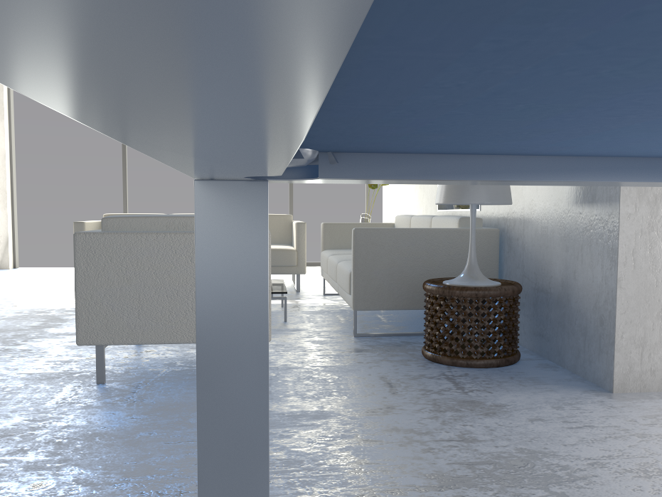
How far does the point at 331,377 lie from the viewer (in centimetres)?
257

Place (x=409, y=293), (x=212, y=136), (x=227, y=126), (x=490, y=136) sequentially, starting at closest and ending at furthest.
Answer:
(x=227, y=126) < (x=212, y=136) < (x=490, y=136) < (x=409, y=293)

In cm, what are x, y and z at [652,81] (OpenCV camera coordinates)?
(20, -10, 39)

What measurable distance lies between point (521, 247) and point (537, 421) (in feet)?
4.33

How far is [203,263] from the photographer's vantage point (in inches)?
34.7

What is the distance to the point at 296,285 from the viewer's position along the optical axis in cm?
569

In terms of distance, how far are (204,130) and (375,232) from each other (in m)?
2.99

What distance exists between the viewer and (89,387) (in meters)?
2.41

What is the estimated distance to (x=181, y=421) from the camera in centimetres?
202

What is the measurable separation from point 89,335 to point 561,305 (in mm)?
1971

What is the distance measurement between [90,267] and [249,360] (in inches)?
67.8

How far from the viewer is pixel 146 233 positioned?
2436mm

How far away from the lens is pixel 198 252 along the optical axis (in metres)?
0.88

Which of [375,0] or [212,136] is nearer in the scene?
[375,0]

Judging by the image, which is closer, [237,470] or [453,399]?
[237,470]

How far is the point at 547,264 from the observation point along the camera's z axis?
2896 millimetres

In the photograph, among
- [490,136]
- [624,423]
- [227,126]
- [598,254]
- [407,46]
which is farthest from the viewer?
[598,254]

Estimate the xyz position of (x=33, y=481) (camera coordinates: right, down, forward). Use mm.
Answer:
(-742, 580, 1575)

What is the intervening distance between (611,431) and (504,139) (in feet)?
5.12

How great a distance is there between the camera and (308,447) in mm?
1799

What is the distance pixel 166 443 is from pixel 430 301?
4.70 ft

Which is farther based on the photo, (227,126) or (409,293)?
(409,293)

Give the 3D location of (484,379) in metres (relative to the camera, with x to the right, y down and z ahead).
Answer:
(0.62, 0.53, 2.54)
